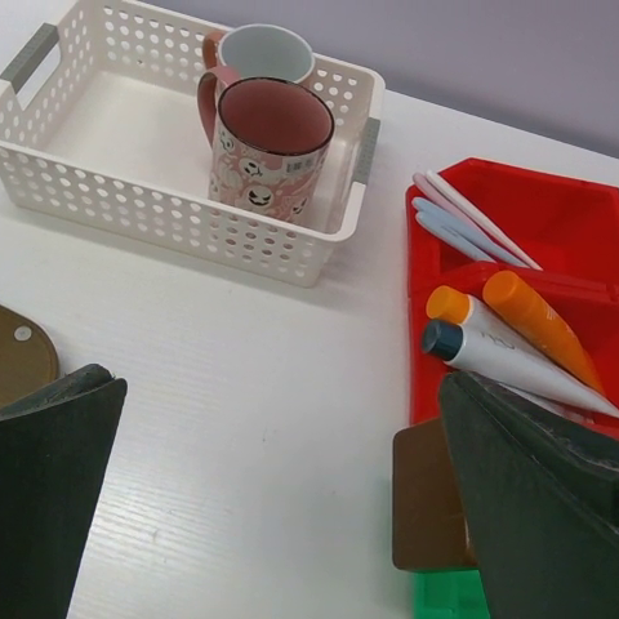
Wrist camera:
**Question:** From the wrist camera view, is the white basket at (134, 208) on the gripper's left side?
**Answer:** yes

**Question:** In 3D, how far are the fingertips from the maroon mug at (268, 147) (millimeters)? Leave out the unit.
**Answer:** 268

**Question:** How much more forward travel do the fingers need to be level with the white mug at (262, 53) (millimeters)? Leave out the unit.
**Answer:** 385

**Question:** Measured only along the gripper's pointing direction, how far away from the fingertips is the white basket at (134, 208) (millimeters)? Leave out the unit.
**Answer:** 253

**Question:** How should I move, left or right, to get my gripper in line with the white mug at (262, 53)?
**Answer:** left

